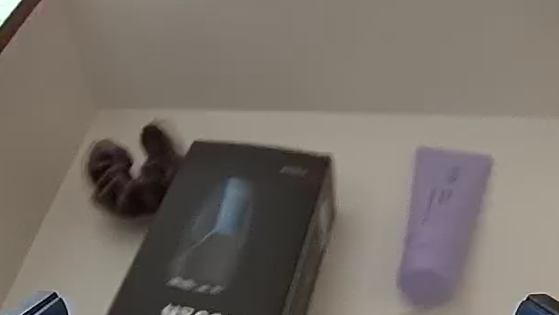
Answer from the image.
**If a robot misplaced the purple tube onto the dark scrunchie's location, which direction in the image fixes it, right or left?
(A) left
(B) right**
B

**Putting the dark scrunchie and the purple tube in a lunchbox without changing their sideways order in the image, on which side does the dark scrunchie end up: left or right?
(A) left
(B) right**
A

